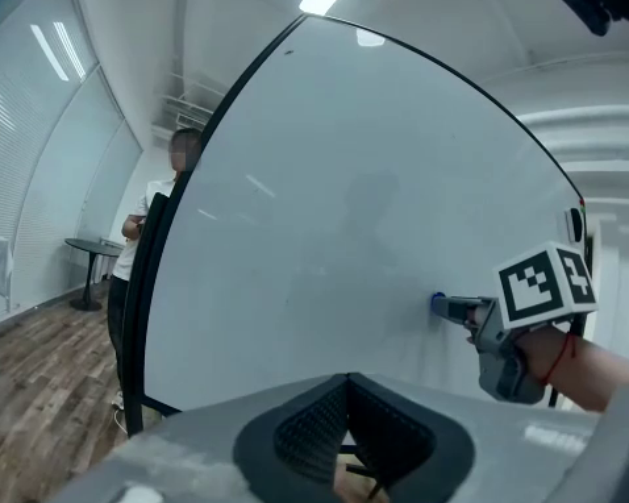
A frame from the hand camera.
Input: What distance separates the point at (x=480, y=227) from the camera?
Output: Approx. 30.5cm.
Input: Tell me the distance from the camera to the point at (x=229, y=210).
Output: Approx. 27.1cm.
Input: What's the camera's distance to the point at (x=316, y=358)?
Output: Approx. 25.5cm.
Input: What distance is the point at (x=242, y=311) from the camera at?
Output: Approx. 25.6cm.
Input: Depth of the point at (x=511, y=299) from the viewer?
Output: Approx. 12.9cm.
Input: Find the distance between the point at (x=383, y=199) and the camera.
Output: Approx. 29.2cm.
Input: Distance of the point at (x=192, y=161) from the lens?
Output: Approx. 27.5cm.
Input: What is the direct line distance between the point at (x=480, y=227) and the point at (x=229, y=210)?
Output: Approx. 43.6cm.
